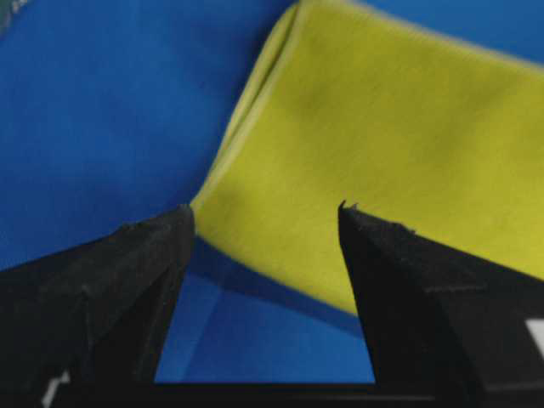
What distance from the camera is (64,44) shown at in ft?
0.868

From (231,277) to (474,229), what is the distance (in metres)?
0.100

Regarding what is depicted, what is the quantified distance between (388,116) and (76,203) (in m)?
0.140

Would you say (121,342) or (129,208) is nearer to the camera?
(121,342)

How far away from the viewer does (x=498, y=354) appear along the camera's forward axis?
0.289ft

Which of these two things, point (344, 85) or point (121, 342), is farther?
point (344, 85)

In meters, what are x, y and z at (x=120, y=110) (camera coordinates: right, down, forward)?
(-0.065, -0.042, 0.249)

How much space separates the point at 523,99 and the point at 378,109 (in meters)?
0.063

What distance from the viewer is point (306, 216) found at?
0.726 ft

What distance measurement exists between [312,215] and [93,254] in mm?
123

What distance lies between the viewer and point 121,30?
0.267 meters

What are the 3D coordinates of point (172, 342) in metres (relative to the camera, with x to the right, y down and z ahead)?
(-0.034, 0.055, 0.209)

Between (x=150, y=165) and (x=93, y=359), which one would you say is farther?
(x=150, y=165)

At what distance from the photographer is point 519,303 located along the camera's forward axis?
90mm

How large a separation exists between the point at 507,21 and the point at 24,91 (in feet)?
0.770

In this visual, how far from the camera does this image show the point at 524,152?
0.749 ft

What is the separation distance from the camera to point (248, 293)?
0.703ft

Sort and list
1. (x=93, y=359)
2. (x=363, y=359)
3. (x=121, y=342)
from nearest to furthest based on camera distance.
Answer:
1. (x=93, y=359)
2. (x=121, y=342)
3. (x=363, y=359)

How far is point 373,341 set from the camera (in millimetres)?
131

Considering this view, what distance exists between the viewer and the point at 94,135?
24.4cm

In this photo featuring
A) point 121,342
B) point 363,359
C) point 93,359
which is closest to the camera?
point 93,359

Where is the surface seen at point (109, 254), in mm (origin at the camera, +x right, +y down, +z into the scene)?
(-32, 11, 113)

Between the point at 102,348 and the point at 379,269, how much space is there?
6.7cm
